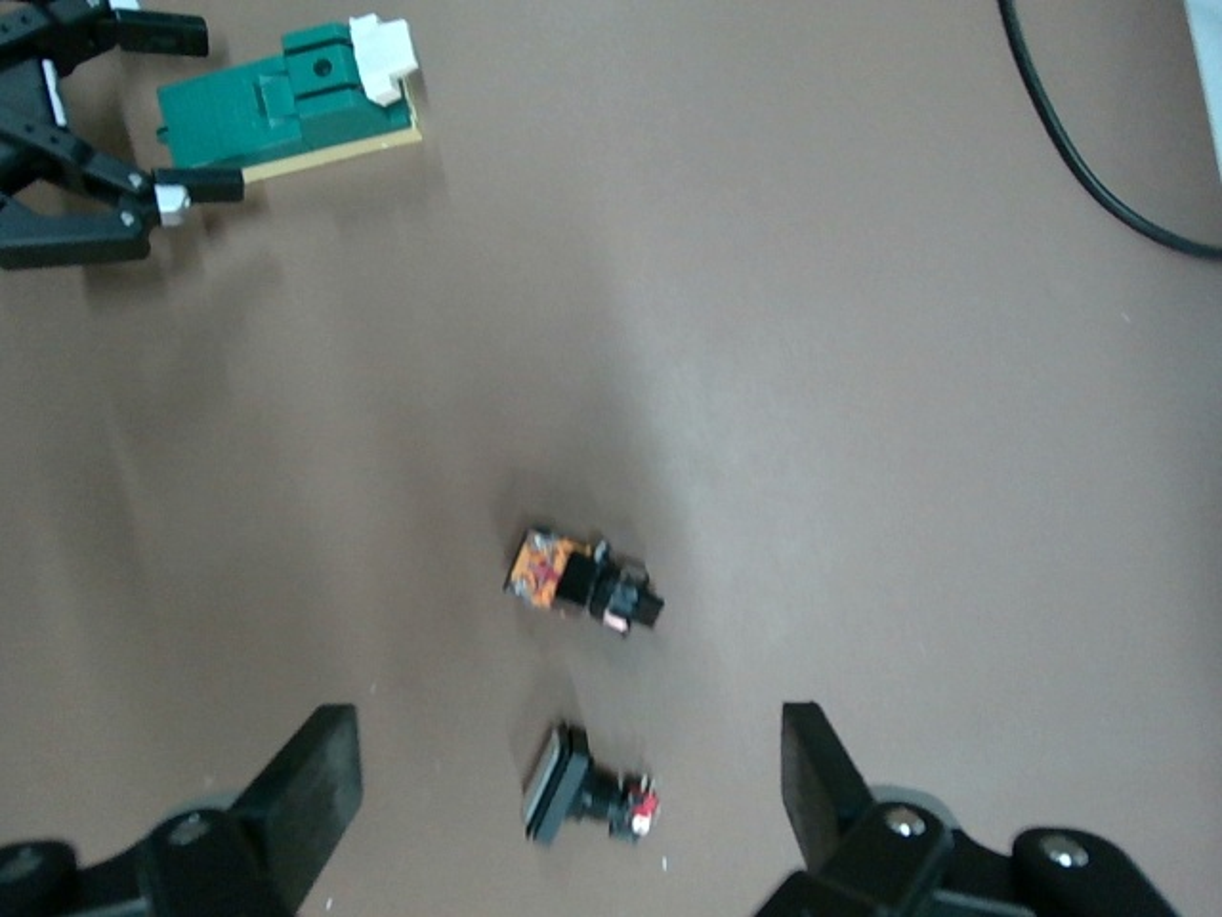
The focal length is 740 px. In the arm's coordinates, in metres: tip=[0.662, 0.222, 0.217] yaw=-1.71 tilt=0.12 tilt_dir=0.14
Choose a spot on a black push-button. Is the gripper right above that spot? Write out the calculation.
Black push-button: at (577, 791)
Going straight down, the gripper lands at: (603, 582)
Offset right in the image ≈ -0.015 m
Offset up in the image ≈ -0.105 m
Image right, in the arm's axes = (cos(yaw), sin(yaw)) = (cos(-1.71), sin(-1.71)) = (-0.139, -0.990)
Image up, in the arm's axes = (-sin(yaw), cos(yaw)) = (0.990, -0.139)
Move = offset right × image right + offset up × image up = -0.015 × (-0.139, -0.990) + (-0.105) × (0.990, -0.139) = (-0.102, 0.029) m
Target = tip + move = (0.662, 0.222) + (-0.102, 0.029) = (0.560, 0.251) m
Distance to move = √((-0.102)² + 0.029²) = 0.106 m
Lined up (within 0.02 m)? 0.106 ≥ 0.02, so no
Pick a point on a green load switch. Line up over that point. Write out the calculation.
Green load switch: at (289, 100)
Going straight down, the gripper lands at: (603, 582)
Offset right in the image ≈ -0.152 m
Offset up in the image ≈ 0.238 m
Image right, in the arm's axes = (cos(yaw), sin(yaw)) = (cos(-1.71), sin(-1.71)) = (-0.139, -0.990)
Image up, in the arm's axes = (-sin(yaw), cos(yaw)) = (0.990, -0.139)
Move = offset right × image right + offset up × image up = -0.152 × (-0.139, -0.990) + 0.238 × (0.990, -0.139) = (0.257, 0.117) m
Target = tip + move = (0.662, 0.222) + (0.257, 0.117) = (0.919, 0.339) m
Distance to move = √(0.257² + 0.117²) = 0.282 m
Lined up to begin with (within 0.02 m)? 0.282 ≥ 0.02, so no
